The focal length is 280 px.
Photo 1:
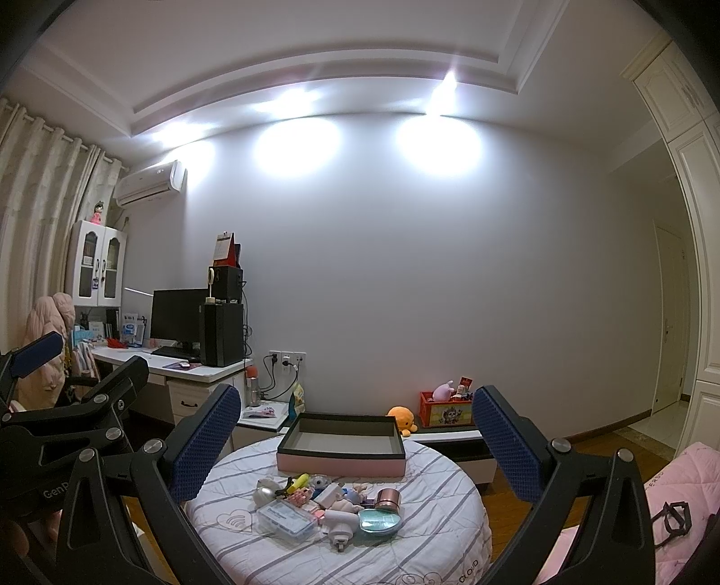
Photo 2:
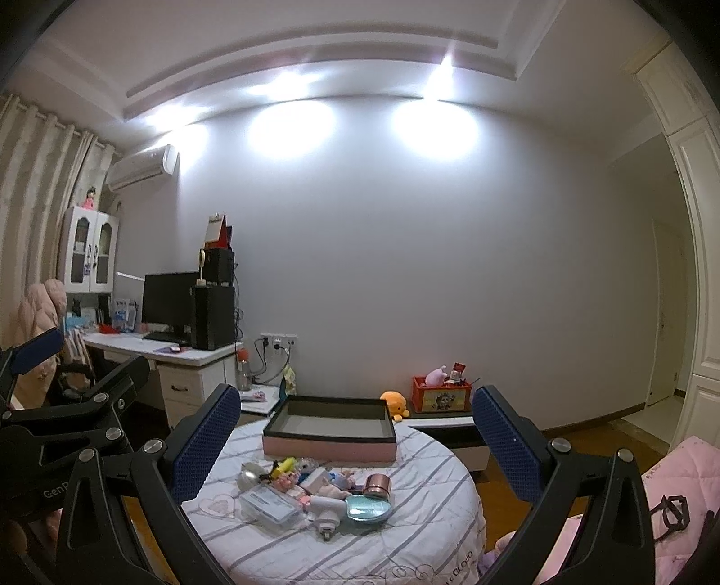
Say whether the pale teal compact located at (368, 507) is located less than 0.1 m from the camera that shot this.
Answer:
Nope.
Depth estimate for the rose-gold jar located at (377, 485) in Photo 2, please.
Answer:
0.38 m.
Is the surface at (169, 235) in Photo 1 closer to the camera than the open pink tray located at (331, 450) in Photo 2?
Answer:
Nope.
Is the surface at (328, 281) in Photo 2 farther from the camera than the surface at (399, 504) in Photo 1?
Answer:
Yep.
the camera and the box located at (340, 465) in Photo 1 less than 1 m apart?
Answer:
Yep.
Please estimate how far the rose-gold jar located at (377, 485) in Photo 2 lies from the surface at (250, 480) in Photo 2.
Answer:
0.21 m.
